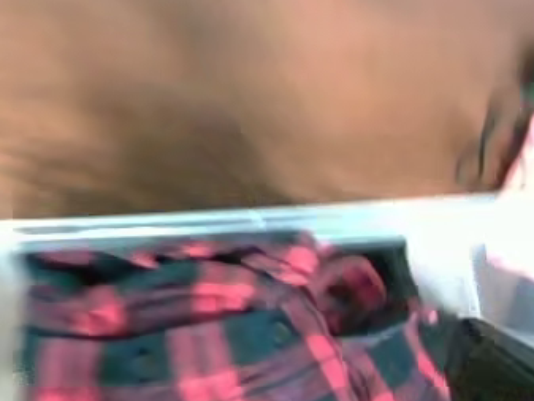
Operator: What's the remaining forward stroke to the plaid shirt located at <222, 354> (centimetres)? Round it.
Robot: Counting only the direction the gripper points, the plaid shirt located at <222, 354> is ahead of the jaw tips by 11 cm.
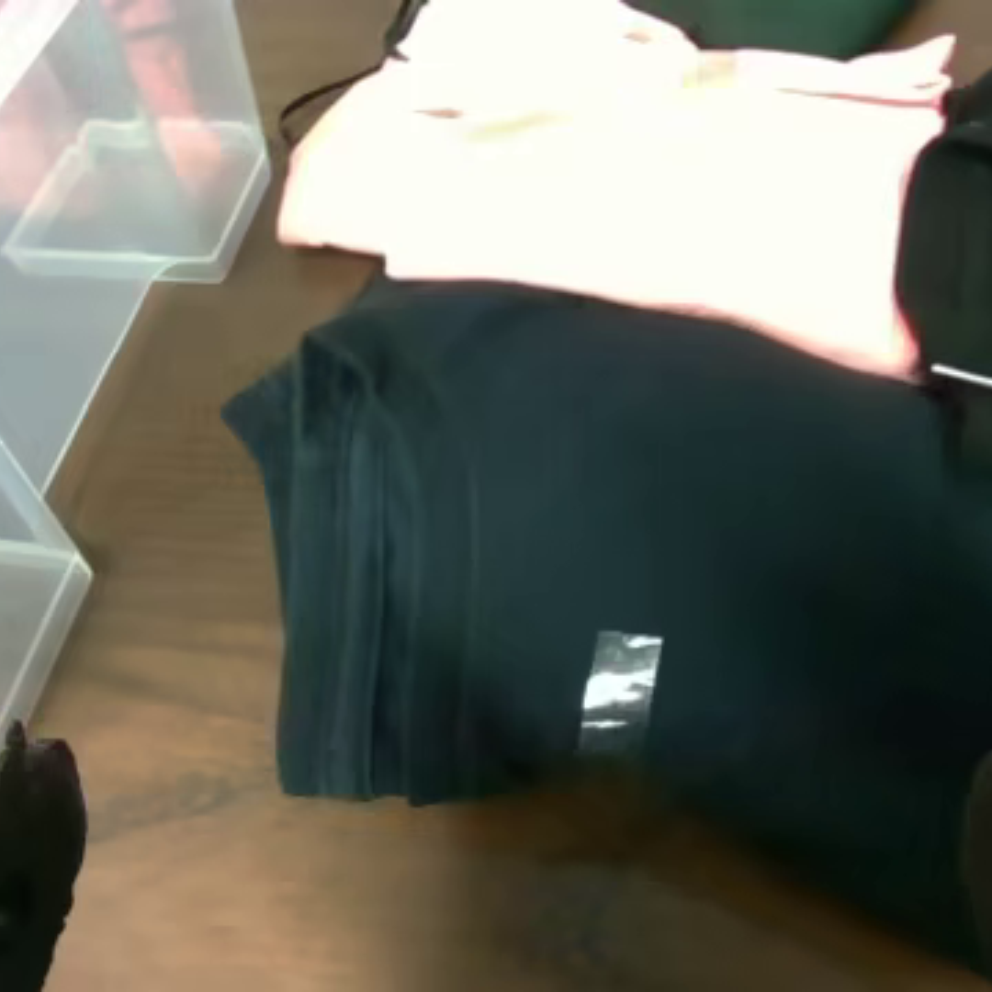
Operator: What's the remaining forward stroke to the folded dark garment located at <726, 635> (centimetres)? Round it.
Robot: Counting only the direction the gripper points, the folded dark garment located at <726, 635> is ahead of the jaw tips by 7 cm.
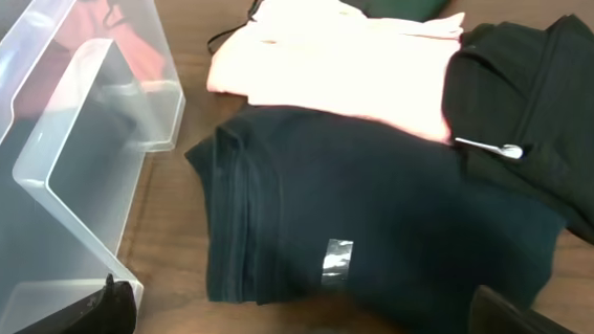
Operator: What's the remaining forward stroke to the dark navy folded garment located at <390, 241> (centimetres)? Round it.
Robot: Counting only the direction the gripper points, the dark navy folded garment located at <390, 241> is ahead of the jaw tips by 7 cm.
